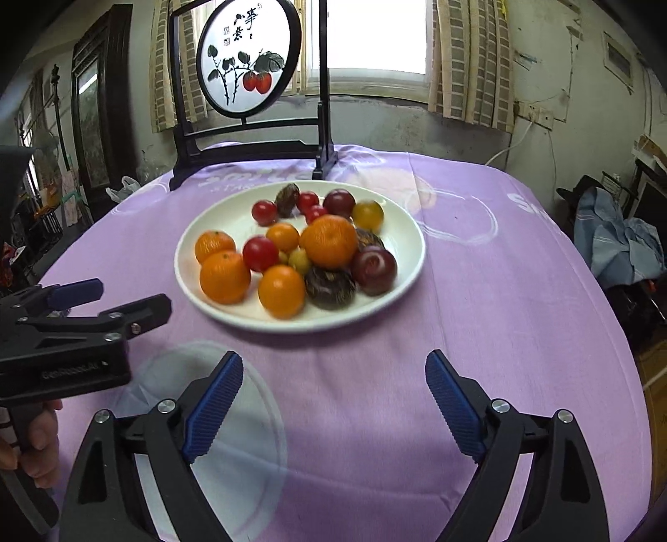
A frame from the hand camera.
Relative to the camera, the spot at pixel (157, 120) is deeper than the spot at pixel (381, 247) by 59.4 centimeters.
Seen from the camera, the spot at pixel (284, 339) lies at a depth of 19.3 centimeters.
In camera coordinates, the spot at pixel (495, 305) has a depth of 20.9 centimeters.
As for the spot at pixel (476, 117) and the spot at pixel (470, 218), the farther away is the spot at pixel (476, 117).
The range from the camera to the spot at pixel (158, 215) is 35.6 centimeters.
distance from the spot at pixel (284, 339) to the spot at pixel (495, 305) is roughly 19.3 centimeters
